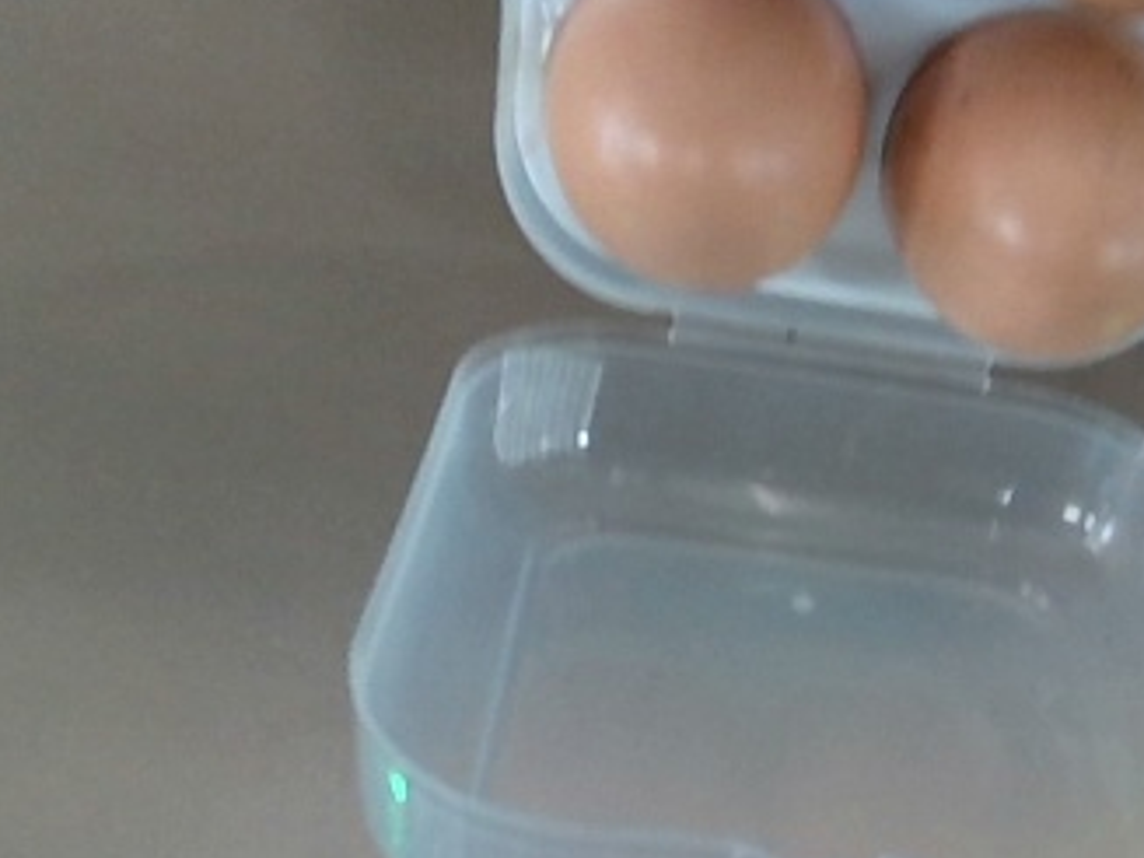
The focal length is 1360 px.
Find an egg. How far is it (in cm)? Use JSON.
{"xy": [708, 106], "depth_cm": 16.3}
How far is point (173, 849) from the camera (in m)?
0.323
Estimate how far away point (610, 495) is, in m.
0.197
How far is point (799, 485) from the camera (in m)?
0.204
